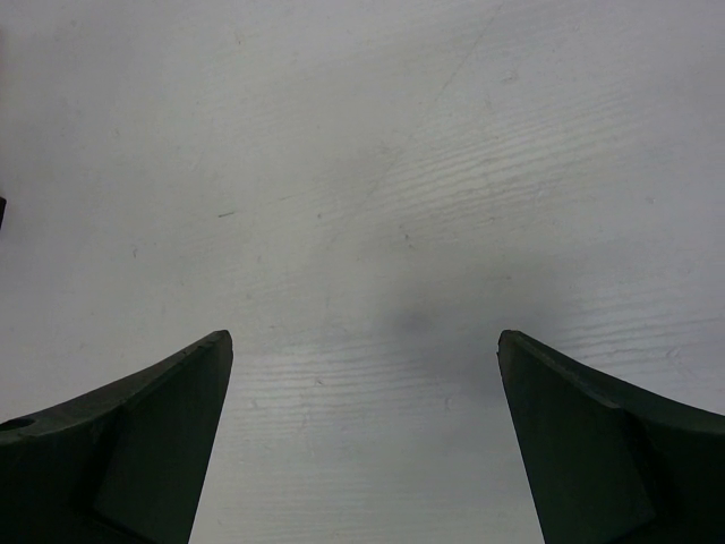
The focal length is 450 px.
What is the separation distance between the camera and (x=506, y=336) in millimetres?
144

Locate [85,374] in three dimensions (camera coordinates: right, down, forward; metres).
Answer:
(-0.170, 0.057, 0.263)

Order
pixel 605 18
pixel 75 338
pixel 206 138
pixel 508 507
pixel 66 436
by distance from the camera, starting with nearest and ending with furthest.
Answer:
pixel 66 436
pixel 605 18
pixel 508 507
pixel 206 138
pixel 75 338

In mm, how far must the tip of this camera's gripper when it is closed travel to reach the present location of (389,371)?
68

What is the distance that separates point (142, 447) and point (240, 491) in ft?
0.56

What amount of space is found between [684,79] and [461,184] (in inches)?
3.61

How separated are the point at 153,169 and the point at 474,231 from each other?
0.17 meters

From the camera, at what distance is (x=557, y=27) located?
0.586ft

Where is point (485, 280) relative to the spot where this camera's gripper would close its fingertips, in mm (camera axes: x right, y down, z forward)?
(52, -17, 47)

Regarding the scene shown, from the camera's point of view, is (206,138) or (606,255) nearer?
(606,255)

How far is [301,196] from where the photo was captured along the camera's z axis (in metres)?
0.21

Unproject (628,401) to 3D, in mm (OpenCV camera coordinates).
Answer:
(49, 23, 84)

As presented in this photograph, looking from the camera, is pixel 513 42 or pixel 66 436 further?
pixel 513 42

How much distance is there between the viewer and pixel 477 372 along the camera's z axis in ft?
0.66

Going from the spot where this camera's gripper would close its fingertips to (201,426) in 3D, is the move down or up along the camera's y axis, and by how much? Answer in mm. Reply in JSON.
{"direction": "down", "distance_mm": 23}

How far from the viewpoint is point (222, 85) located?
0.715 feet

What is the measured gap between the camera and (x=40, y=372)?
0.890ft

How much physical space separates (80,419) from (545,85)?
0.19 meters

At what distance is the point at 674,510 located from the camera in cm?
6.6

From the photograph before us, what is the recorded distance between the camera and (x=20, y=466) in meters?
0.06

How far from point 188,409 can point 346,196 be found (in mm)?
125

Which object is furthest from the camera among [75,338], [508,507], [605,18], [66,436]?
[75,338]

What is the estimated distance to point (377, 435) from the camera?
0.708 ft

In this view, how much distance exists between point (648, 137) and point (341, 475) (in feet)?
0.67

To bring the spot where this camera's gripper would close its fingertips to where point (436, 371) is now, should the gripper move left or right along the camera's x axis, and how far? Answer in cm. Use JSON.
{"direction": "right", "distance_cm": 3.1}

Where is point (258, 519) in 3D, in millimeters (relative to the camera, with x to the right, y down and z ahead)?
(-61, 130, 239)

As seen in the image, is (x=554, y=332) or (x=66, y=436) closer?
(x=66, y=436)
